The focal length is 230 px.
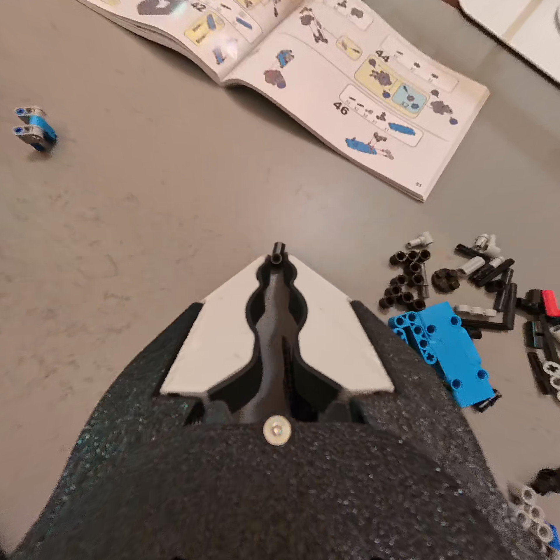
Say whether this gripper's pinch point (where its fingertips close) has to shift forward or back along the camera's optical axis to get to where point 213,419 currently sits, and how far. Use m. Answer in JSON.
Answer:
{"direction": "back", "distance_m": 0.096}

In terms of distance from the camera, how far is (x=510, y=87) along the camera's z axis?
0.654ft

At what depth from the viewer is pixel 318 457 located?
0.155ft

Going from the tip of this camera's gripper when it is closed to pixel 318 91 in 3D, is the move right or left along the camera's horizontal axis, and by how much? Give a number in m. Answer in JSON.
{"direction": "right", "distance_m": 0.030}

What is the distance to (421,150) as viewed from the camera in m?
0.178

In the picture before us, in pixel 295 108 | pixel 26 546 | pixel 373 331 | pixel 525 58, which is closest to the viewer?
pixel 26 546

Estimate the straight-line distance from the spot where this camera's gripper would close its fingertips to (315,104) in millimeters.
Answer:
123

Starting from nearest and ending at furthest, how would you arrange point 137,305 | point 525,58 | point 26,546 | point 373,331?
point 26,546, point 373,331, point 137,305, point 525,58

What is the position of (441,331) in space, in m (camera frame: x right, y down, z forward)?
(0.097, 0.031, 0.141)

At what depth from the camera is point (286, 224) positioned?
0.537 ft

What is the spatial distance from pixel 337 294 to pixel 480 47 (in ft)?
0.939

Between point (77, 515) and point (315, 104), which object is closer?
point (77, 515)

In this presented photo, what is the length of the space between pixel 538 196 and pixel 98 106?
0.340m

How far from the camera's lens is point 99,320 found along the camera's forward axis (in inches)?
5.67

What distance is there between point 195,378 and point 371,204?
15.9 centimetres

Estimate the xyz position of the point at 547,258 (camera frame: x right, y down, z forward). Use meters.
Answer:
(0.185, -0.015, 0.162)

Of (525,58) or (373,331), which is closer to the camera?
(373,331)

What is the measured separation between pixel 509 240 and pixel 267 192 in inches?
6.85

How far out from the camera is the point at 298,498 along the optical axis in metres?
0.042

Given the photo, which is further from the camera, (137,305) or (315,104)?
(315,104)

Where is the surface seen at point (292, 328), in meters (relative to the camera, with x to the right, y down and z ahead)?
(0.008, 0.031, 0.147)

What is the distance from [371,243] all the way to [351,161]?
67mm

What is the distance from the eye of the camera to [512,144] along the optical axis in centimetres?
18.5

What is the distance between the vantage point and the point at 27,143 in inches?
6.37

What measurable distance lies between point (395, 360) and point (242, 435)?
0.049 meters

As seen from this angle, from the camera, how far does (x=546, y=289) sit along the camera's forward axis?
157mm

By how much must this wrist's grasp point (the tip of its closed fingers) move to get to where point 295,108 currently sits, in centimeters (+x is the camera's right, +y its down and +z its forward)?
(1.2, -11.2, 2.1)
